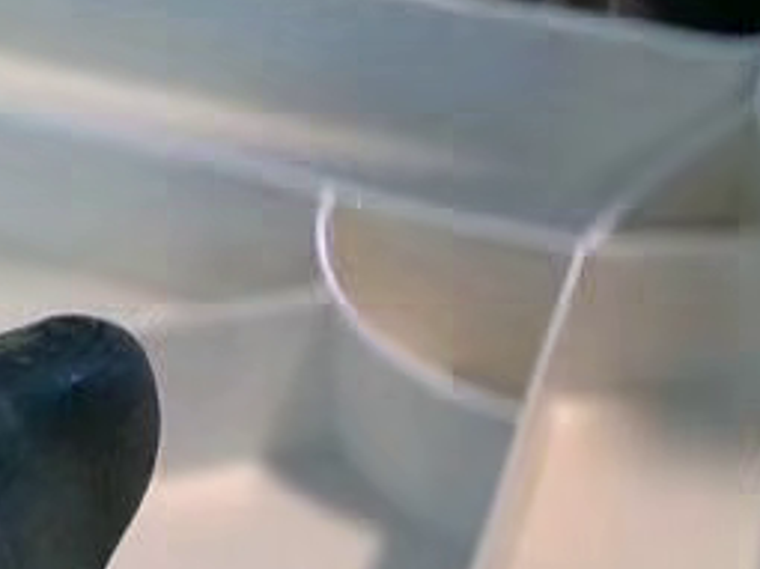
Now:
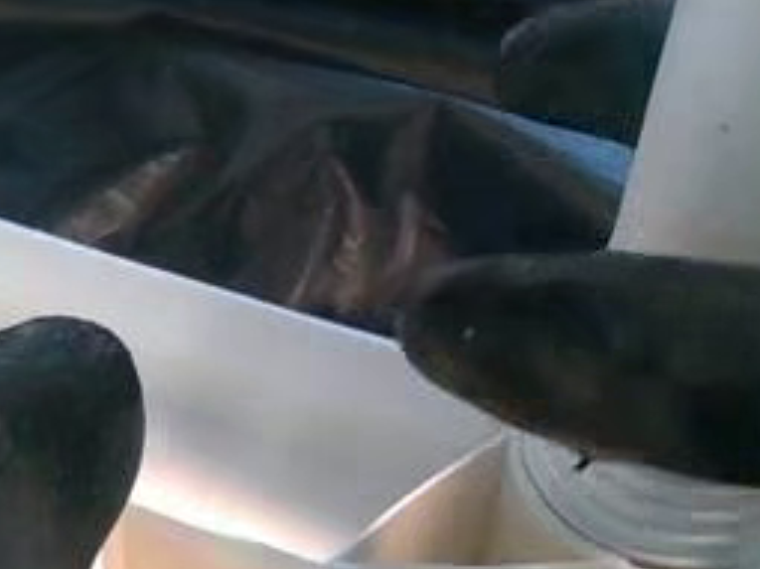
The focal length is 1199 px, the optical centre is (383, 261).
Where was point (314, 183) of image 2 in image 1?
out of view
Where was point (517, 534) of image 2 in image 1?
out of view
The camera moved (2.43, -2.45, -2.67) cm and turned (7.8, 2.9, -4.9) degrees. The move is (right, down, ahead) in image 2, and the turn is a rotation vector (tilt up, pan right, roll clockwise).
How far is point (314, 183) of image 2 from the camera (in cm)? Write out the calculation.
In image 1: out of view, so can't triangulate
Depth by eye ≈ 28.8 cm
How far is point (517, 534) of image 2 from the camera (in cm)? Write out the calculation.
In image 1: out of view, so can't triangulate
Depth by eye ≈ 19.2 cm
